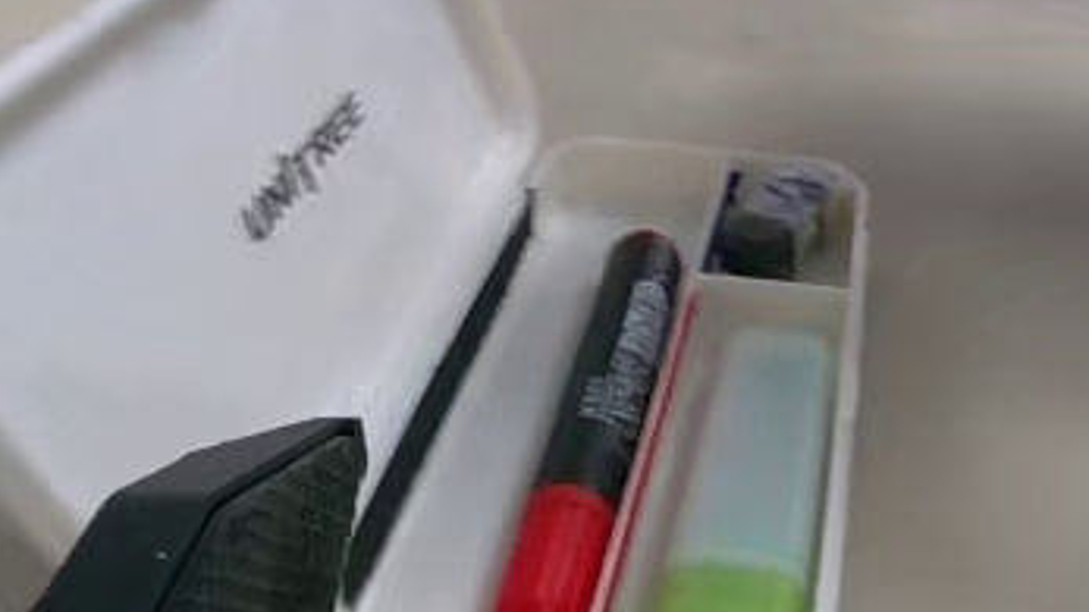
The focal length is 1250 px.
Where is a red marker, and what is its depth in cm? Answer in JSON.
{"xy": [594, 434], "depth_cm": 22.1}
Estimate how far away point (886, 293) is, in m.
0.295
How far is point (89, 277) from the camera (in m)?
0.163
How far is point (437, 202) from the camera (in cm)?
25.4
